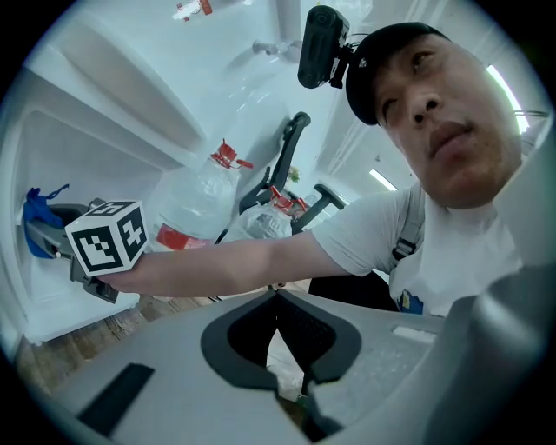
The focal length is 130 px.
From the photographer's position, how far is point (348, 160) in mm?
2871

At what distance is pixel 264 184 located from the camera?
849mm

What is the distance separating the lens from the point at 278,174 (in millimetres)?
723

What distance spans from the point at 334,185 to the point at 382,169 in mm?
1447

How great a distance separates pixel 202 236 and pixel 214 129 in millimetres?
283

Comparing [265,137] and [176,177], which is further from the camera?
[265,137]

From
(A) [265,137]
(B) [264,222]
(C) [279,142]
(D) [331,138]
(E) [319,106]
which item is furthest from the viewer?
(D) [331,138]

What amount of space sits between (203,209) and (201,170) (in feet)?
0.322

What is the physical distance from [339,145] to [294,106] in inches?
91.36

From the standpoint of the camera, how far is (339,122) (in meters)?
2.017

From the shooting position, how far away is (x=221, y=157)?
358 millimetres

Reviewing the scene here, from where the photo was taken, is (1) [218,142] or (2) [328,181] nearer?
(1) [218,142]

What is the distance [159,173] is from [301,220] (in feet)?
2.048

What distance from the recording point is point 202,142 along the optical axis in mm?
171

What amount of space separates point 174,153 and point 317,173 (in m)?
4.099

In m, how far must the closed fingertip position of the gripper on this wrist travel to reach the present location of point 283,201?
0.471

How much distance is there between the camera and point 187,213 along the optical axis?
0.292 meters

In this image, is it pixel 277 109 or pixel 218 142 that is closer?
pixel 218 142

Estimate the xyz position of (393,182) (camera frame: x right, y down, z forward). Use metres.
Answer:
(2.937, -1.000, 2.615)

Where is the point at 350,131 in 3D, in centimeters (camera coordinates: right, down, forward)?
(139.0, -172.5, 200.7)

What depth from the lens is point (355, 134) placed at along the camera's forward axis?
6.514ft

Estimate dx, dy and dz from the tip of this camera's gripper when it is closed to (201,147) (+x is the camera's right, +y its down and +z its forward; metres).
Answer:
(-0.132, -0.177, 0.071)

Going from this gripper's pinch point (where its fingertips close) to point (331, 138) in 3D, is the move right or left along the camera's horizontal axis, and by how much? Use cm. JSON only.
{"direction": "right", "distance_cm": 119.0}

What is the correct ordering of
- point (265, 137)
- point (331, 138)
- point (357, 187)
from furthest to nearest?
point (357, 187), point (331, 138), point (265, 137)

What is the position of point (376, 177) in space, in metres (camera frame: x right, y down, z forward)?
(2.429, -1.092, 2.670)

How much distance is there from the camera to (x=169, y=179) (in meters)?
0.202
